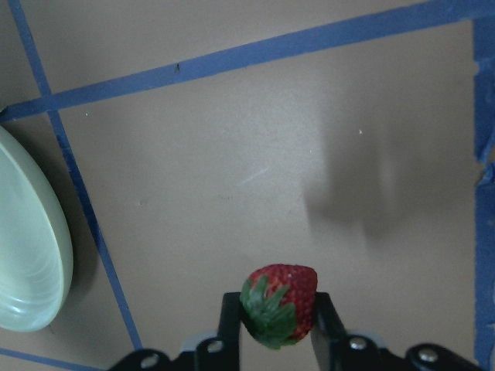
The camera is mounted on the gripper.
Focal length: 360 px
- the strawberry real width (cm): 2.8
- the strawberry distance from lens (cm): 13.6
